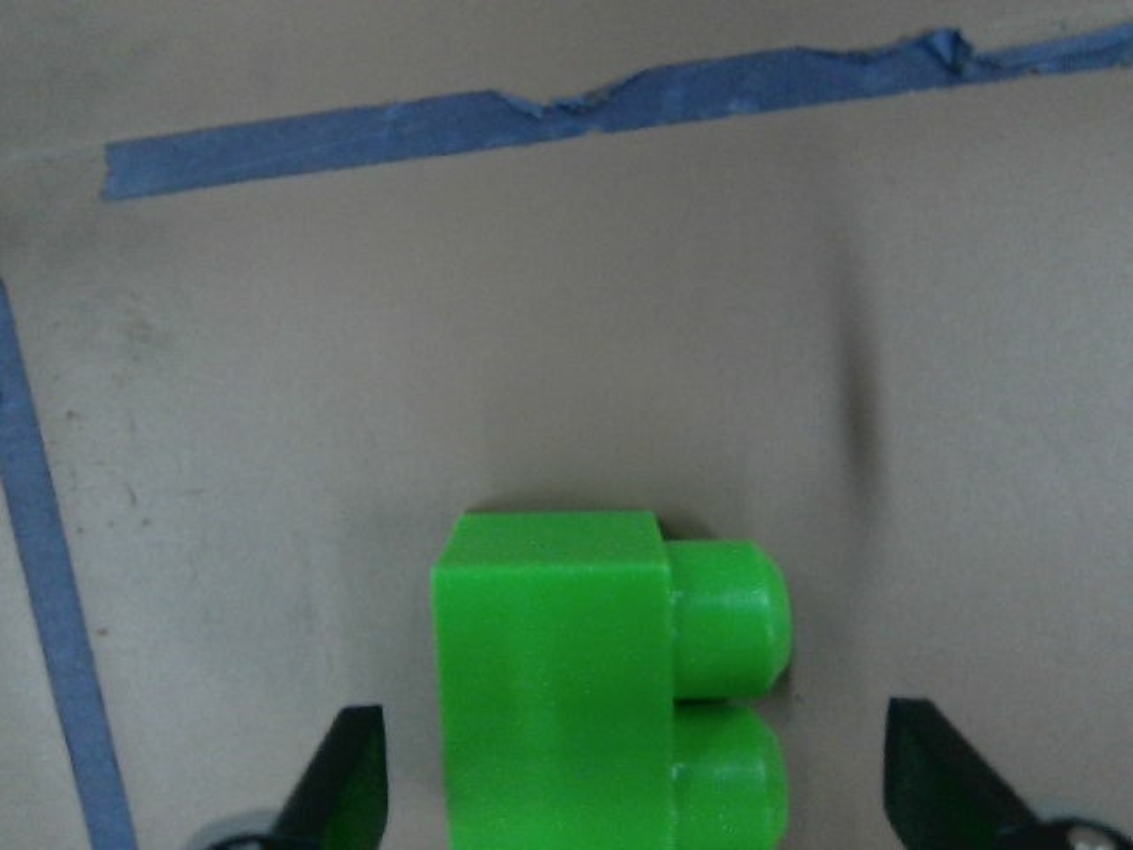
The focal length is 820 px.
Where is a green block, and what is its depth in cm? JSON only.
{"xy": [579, 624], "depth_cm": 13.0}
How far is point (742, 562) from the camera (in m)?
0.140
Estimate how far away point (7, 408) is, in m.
0.159
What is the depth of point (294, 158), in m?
0.149
